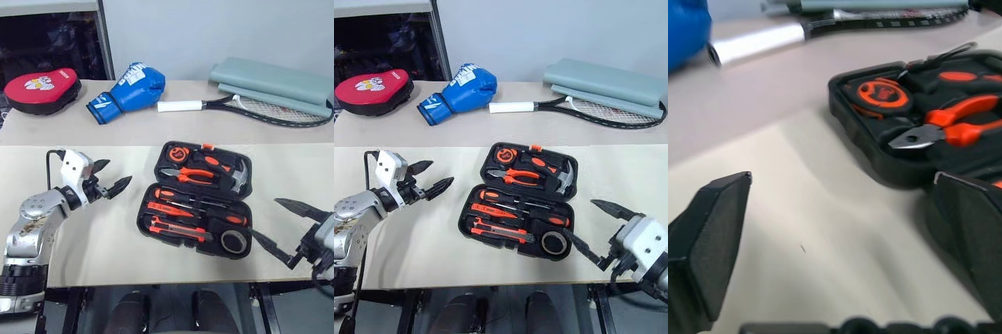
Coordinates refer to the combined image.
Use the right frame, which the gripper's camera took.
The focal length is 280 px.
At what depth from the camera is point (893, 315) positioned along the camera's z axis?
0.138 meters

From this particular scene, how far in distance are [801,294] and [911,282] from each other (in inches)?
2.38

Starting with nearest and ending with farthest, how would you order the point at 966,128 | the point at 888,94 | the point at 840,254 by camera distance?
the point at 840,254 < the point at 966,128 < the point at 888,94

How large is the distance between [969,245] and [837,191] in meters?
0.126

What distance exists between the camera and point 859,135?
219 mm

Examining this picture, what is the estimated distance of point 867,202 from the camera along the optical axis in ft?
0.646

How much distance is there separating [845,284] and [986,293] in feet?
0.288

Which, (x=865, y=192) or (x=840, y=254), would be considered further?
(x=865, y=192)

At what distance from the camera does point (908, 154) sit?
0.193 meters

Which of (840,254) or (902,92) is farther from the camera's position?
(902,92)

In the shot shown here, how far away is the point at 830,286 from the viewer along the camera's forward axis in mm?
151

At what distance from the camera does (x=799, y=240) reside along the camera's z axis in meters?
0.173

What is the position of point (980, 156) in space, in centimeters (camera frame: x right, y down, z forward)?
(9.5, -0.7, 18.3)

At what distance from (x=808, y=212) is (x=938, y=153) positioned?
0.097 m

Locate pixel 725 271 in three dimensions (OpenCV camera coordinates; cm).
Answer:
(-3.0, 2.9, 7.4)

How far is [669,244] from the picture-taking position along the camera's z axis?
58 mm

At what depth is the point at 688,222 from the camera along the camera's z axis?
2.50 inches
